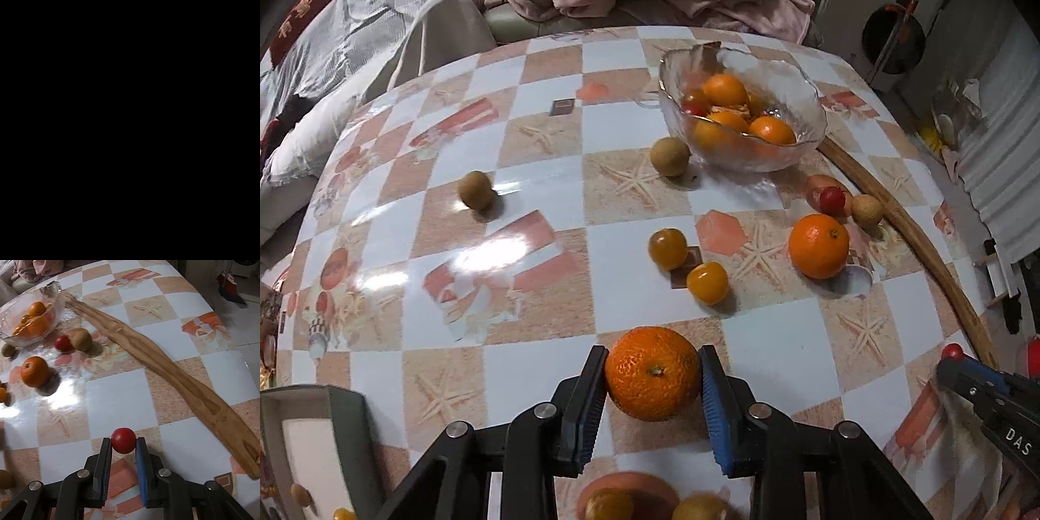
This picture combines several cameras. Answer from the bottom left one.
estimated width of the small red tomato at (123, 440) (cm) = 1.9
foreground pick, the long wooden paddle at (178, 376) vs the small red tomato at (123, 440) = small red tomato
